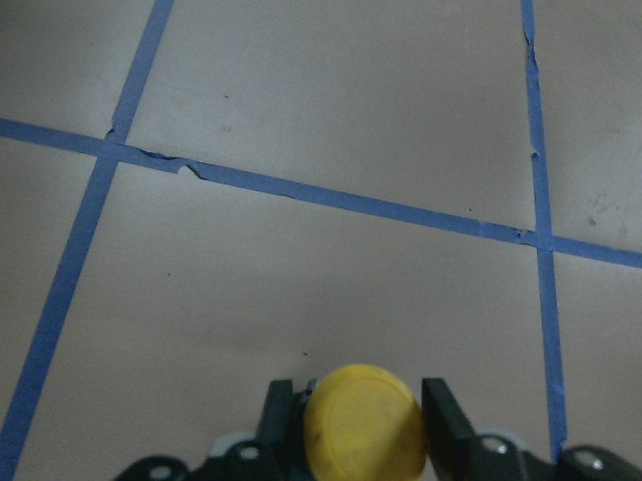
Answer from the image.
**Question:** Estimate the distance between the camera and the surface at (254, 402).
**Answer:** It's about 21 centimetres away.

**Question:** So how far away from us is the surface at (269, 248) in this picture?
**Answer:** Somewhere near 24 centimetres.

**Question:** At what distance from the camera does the surface at (332, 33) appear?
**Answer:** Looks like 30 centimetres.

**Question:** Tell me the distance from the viewpoint to the surface at (477, 465).
**Answer:** Approximately 10 centimetres.

**Question:** camera to the surface at (431, 43) distance pls
**Answer:** About 31 centimetres from the camera.

**Question:** What is the distance between the camera and the surface at (434, 303)?
**Answer:** It's about 24 centimetres away.

**Question:** Please give distance of the surface at (332, 33) from the surface at (279, 154).
**Answer:** Close to 10 centimetres.

**Question:** Under 50 centimetres from the camera, the surface at (279, 154)? Yes or no?
**Answer:** yes

